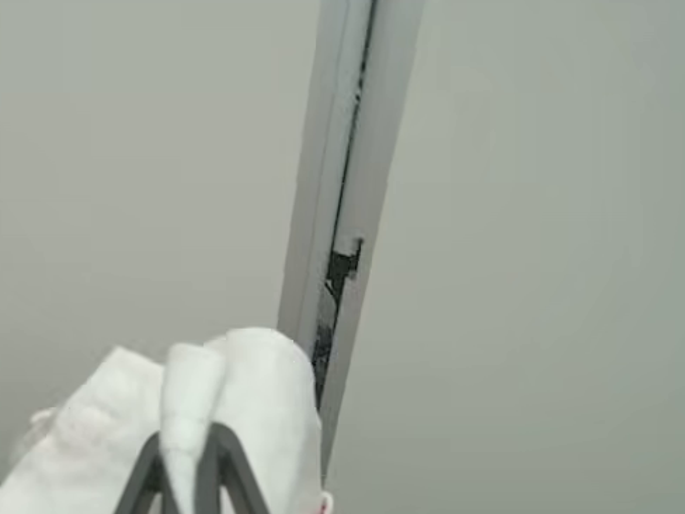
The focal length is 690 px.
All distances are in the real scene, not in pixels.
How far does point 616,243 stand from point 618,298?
1.68 inches

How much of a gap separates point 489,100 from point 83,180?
0.329m

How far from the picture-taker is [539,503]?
24.81 inches

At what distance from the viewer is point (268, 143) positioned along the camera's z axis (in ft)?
1.913

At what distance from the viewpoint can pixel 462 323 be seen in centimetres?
60.9

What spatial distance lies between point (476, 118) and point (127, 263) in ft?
0.998

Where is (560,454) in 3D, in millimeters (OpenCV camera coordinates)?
(182, 168, 621)

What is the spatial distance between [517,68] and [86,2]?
1.089ft

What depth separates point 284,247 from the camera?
59.9cm

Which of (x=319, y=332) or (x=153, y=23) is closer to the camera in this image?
(x=153, y=23)

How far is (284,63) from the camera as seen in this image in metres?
0.570

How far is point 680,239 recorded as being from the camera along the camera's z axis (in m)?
0.584

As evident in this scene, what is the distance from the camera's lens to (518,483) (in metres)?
0.629

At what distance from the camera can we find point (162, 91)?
576 millimetres

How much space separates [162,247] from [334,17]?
0.224 m

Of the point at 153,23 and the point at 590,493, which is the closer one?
the point at 153,23

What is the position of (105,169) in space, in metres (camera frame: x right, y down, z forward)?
(-0.202, -0.078, 0.590)

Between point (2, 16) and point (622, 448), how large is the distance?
24.62 inches

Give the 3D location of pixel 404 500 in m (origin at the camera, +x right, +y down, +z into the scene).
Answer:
(0.059, 0.224, 0.644)

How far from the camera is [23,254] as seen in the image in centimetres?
60.7
